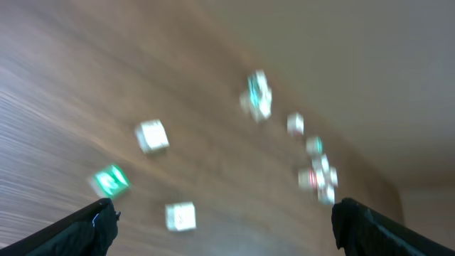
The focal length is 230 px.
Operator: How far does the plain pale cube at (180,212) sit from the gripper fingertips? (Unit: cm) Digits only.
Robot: 23.7
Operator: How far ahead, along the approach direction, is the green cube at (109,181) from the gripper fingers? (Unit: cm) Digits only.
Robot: 14.1
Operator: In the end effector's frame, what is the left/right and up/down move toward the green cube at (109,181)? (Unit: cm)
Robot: 13.6 to the left / 10.1 down
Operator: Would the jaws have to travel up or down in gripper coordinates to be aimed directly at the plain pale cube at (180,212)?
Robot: down
